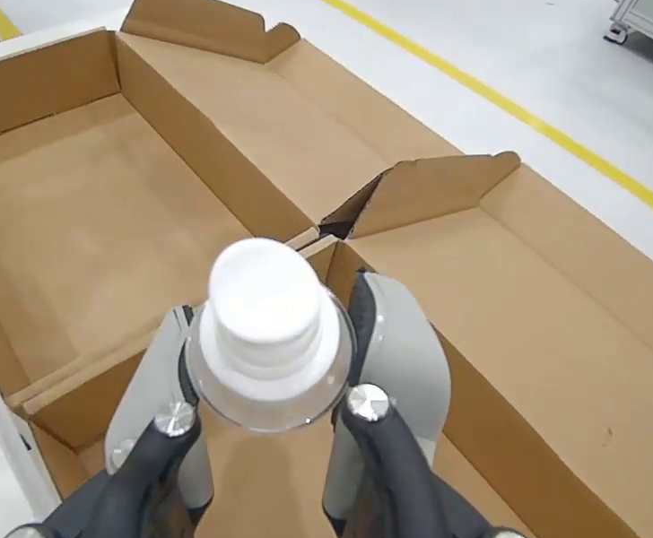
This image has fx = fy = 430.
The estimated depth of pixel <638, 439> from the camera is 10.6 inches.
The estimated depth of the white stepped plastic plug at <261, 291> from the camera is 3.3 inches.
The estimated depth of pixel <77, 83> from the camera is 16.6 inches.
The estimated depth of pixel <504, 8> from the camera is 101.6 inches.
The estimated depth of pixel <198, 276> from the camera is 13.2 inches.
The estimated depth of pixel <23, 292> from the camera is 11.9 inches.
